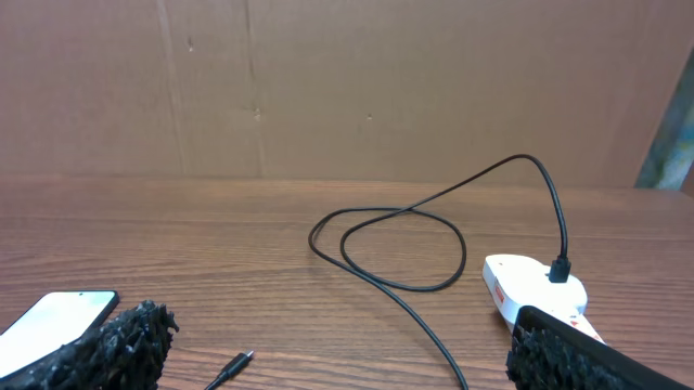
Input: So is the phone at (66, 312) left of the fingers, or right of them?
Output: left
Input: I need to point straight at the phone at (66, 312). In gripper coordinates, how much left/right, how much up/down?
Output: left by 0.27 m / down by 0.17 m
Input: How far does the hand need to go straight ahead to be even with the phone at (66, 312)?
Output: 0.18 m
